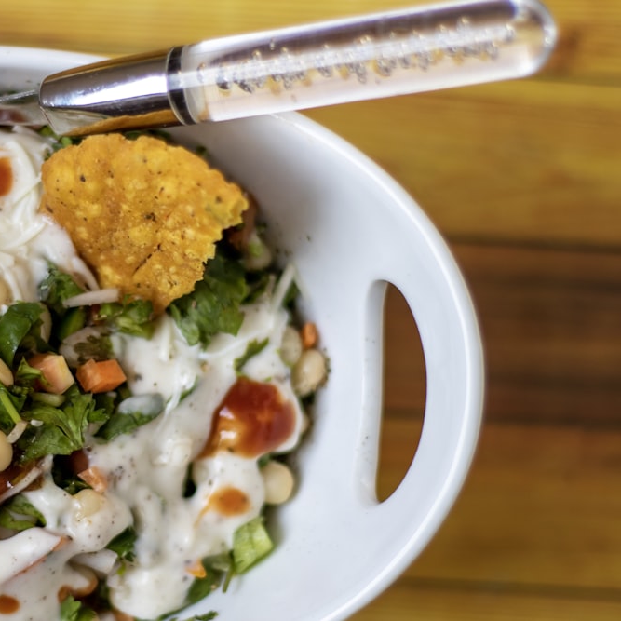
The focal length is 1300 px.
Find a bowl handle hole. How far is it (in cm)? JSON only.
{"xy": [399, 395], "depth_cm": 35.6}
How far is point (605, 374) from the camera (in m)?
0.359
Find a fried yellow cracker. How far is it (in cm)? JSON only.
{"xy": [141, 212], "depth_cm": 29.4}
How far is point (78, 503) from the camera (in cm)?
30.2
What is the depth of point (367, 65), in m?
0.235
